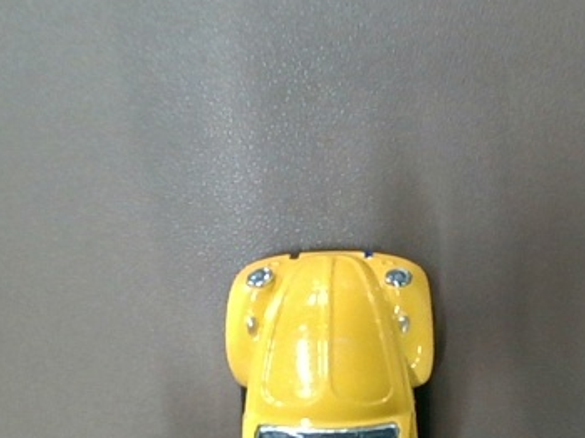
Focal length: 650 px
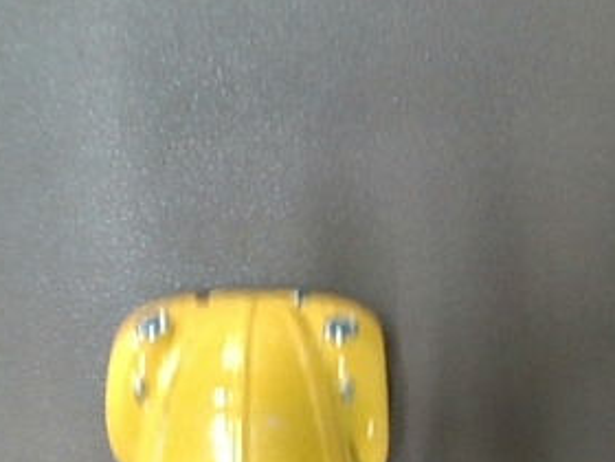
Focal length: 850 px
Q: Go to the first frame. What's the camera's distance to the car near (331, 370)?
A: The car near (331, 370) sits about 13.5 cm away.
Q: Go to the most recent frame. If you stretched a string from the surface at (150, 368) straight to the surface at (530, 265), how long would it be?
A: It comes to 6.8 cm.
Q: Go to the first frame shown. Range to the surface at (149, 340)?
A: About 16.8 cm.
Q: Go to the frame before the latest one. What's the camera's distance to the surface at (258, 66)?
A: Around 15.8 cm.
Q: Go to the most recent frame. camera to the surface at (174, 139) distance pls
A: 15.4 cm.
